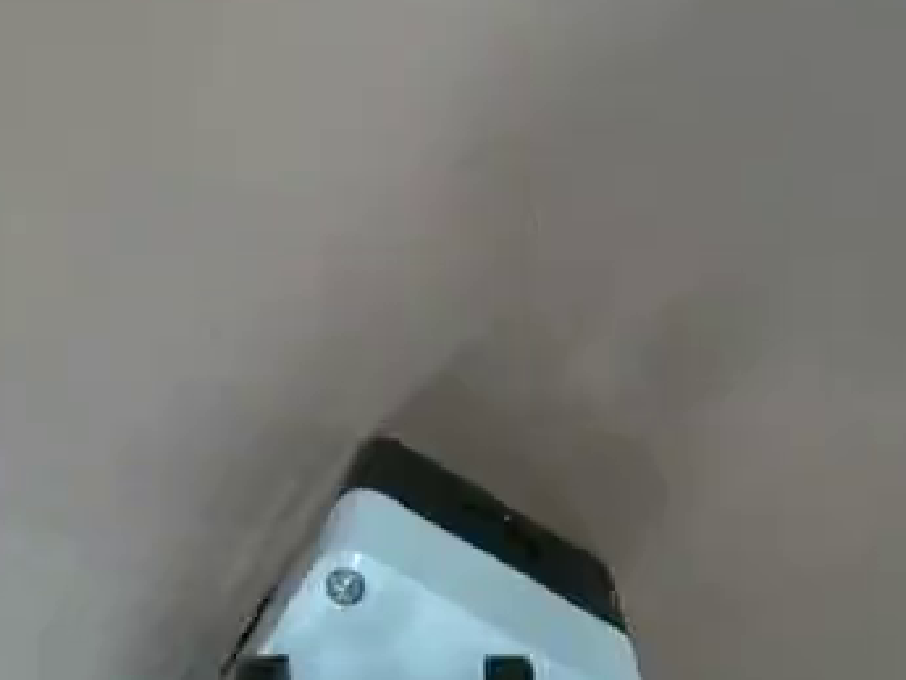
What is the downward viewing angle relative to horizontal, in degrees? About 77°.
